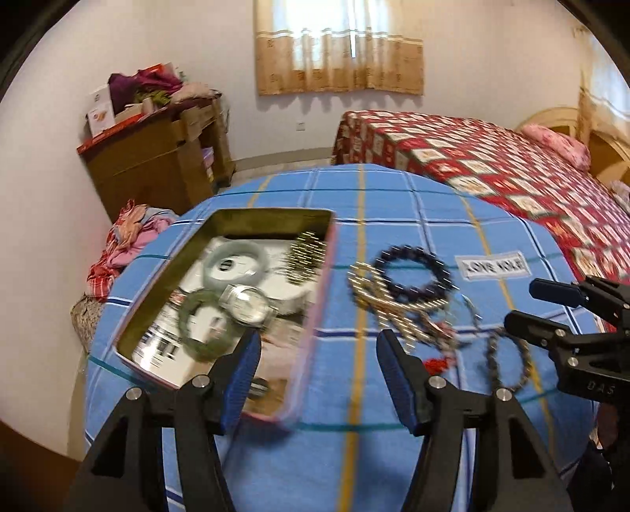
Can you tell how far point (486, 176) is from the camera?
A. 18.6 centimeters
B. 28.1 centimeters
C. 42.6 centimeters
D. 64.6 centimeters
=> C
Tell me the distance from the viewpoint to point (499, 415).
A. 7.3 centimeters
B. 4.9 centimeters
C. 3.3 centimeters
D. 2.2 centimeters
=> B
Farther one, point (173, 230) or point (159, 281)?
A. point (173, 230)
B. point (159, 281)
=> A
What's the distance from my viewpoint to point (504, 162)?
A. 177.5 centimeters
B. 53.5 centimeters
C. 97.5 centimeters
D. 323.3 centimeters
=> B
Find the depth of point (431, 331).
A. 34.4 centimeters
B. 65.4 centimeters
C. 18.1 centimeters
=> C
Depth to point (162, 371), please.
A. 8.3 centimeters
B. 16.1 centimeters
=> B
